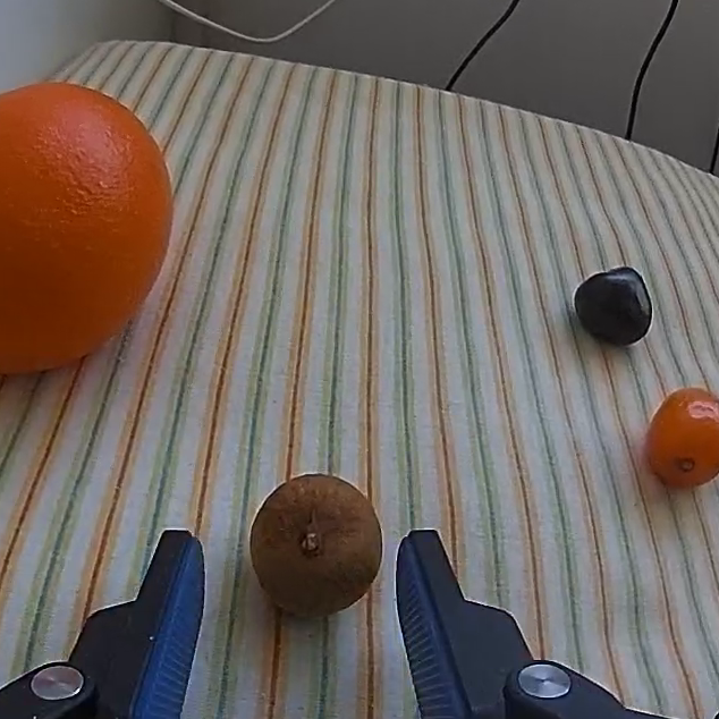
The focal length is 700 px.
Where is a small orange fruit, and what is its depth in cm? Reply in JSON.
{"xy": [688, 432], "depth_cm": 15.8}
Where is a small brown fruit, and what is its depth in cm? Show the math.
Position in the image: (316, 535)
Edges: (287, 482), (344, 607)
Size in the image = sqrt((344 - 287)^2 + (607 - 482)^2) = 137 px
Physical size ≈ 2.5 cm
Distance from the camera = focal length * physical size / size in the image = 700 * 2.5 / 137 = 12.8 cm
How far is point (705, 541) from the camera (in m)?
0.16
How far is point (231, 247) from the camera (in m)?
0.20
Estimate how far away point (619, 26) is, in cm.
37.2
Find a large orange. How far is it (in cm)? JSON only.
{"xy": [33, 218], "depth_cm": 13.2}
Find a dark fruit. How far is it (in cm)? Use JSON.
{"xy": [612, 305], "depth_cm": 19.2}
